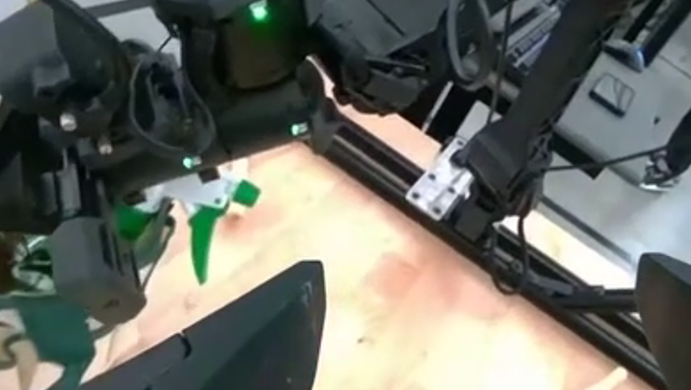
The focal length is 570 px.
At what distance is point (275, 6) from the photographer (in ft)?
0.846

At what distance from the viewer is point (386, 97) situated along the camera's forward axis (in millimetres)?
312

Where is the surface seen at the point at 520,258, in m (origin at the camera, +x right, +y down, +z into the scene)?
(0.212, 0.077, 0.669)

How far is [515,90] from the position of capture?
2.930 feet

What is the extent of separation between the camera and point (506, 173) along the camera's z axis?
23.43 inches

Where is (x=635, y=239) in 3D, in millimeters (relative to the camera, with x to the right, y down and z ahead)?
(1412, 218, 2624)

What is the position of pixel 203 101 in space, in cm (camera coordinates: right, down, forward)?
(-6.8, -4.6, 29.0)

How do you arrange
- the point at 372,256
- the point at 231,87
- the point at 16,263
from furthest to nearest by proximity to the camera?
the point at 372,256 → the point at 16,263 → the point at 231,87

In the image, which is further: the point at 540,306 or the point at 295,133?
the point at 540,306

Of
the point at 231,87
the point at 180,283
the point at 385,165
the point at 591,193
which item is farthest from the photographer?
the point at 591,193

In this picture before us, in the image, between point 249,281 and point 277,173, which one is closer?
point 249,281

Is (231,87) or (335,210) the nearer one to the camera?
(231,87)

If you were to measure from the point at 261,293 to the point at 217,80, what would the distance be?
0.210 metres

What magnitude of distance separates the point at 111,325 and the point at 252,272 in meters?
0.263

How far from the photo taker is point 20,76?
0.850 feet

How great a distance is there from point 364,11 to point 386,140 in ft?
1.499

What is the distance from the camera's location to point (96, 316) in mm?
276

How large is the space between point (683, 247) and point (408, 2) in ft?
9.747

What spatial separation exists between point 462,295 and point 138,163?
42.1 cm

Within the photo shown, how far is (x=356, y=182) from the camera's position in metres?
0.698

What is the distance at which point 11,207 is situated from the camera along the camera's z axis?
0.956 feet

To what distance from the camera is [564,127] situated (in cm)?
90.2

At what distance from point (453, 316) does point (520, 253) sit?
0.131 m
